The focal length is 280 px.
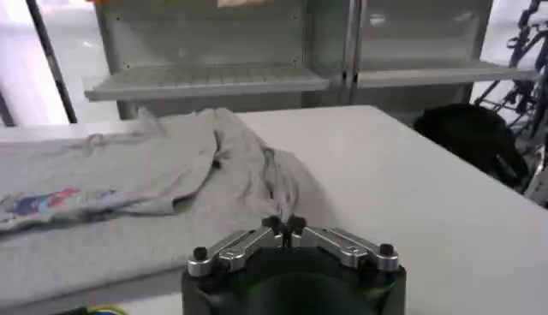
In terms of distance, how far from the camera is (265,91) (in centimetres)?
109.1

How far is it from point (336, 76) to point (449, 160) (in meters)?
0.77

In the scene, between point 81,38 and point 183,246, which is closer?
point 183,246

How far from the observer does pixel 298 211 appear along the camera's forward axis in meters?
0.30

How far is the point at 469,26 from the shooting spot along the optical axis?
4.949 ft

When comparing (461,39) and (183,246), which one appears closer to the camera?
(183,246)

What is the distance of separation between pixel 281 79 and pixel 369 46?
621mm

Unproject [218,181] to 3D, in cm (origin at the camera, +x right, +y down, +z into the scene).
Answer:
(-6.7, 2.2, 32.6)

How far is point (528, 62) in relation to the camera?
1.52 metres

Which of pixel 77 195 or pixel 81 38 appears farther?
pixel 81 38

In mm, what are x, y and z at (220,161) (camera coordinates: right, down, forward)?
(-73, -2, 365)

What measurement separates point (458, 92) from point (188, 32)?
1.52 metres

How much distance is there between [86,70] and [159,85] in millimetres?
540

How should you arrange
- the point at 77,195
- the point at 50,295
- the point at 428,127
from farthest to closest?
the point at 428,127 → the point at 77,195 → the point at 50,295

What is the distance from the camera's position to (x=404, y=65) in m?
1.39

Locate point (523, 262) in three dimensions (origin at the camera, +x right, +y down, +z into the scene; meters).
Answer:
(0.205, 0.083, 0.233)

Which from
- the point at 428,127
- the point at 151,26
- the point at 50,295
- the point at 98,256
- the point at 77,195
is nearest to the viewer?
the point at 50,295

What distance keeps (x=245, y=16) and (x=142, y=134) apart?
3.423 ft

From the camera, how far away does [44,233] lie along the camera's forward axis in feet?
0.86

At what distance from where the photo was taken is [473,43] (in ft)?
5.09

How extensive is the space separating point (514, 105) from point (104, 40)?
2322mm

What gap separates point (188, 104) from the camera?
140.7cm

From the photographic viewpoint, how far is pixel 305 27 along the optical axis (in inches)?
53.61
